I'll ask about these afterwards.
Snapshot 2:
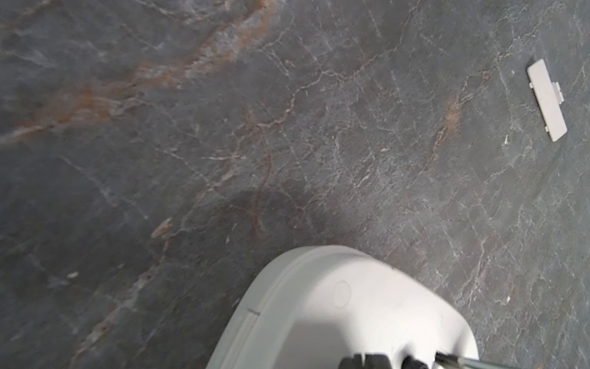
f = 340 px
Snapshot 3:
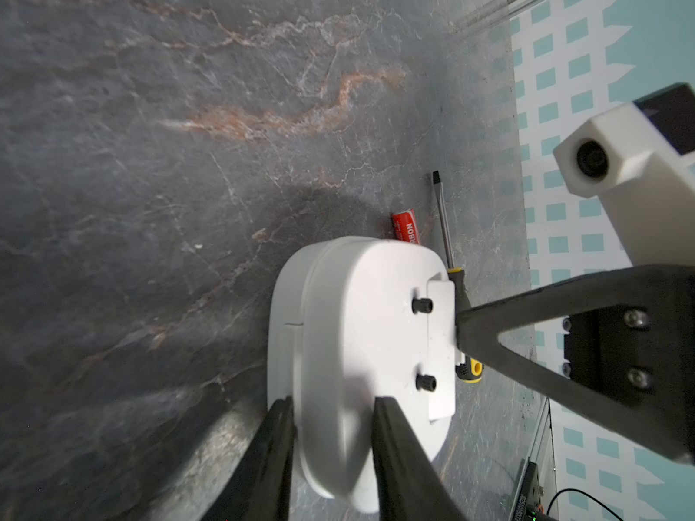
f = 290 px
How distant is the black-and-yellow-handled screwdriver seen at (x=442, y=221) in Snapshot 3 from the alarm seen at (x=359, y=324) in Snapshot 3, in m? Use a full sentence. Measured in 3D, the distance from the alarm seen at (x=359, y=324) in Snapshot 3 to the black-and-yellow-handled screwdriver seen at (x=442, y=221) in Snapshot 3 is 0.168m.
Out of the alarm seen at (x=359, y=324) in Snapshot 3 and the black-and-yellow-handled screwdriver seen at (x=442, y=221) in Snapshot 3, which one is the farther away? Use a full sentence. Of the alarm seen at (x=359, y=324) in Snapshot 3 and the black-and-yellow-handled screwdriver seen at (x=442, y=221) in Snapshot 3, the more remote from the camera is the black-and-yellow-handled screwdriver.
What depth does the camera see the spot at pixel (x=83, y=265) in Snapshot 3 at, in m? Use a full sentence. The range from the camera to the spot at pixel (x=83, y=265) in Snapshot 3 is 0.070m.
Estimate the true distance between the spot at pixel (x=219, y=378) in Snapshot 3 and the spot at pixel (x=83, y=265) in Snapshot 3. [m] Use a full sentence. The direct distance between the spot at pixel (x=219, y=378) in Snapshot 3 and the spot at pixel (x=83, y=265) in Snapshot 3 works out to 0.051m.
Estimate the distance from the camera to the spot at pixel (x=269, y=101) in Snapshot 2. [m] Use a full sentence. Measured from the camera, the spot at pixel (x=269, y=101) in Snapshot 2 is 0.135m away.
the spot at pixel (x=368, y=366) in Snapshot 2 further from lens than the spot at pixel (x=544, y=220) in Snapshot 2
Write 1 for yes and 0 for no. 0
